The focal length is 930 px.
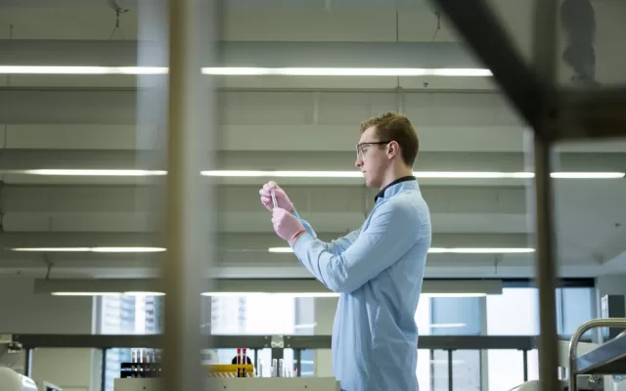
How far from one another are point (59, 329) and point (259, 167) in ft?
25.5

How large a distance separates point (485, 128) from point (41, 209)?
5.06 m

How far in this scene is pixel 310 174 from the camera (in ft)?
25.2

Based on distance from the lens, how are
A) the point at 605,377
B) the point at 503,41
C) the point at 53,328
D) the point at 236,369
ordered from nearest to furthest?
1. the point at 503,41
2. the point at 236,369
3. the point at 605,377
4. the point at 53,328

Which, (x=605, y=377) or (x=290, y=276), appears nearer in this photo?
(x=605, y=377)

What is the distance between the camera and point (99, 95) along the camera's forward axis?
711 centimetres

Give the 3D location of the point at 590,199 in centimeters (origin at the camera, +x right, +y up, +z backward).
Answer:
(314, -5, -1055)

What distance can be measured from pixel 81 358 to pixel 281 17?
945 cm

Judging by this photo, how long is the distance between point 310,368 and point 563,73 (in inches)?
568

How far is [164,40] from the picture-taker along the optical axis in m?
0.62

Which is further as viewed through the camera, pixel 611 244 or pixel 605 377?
pixel 611 244

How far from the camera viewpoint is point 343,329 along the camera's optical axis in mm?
2025

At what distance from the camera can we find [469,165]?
8.03 metres

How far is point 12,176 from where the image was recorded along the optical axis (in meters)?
10.2

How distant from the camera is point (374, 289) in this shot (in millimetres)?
2004

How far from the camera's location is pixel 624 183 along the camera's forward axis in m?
10.0

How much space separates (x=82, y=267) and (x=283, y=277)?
3.55m

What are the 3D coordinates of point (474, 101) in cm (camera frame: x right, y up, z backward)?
(128, 75, -734)

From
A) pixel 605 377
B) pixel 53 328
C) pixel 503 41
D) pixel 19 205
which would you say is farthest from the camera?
pixel 53 328

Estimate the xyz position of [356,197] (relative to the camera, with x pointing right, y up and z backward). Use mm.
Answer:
(501, -28, -10703)

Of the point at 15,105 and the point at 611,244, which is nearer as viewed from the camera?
the point at 15,105

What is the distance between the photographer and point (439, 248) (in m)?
11.3

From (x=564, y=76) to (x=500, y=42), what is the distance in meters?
0.08
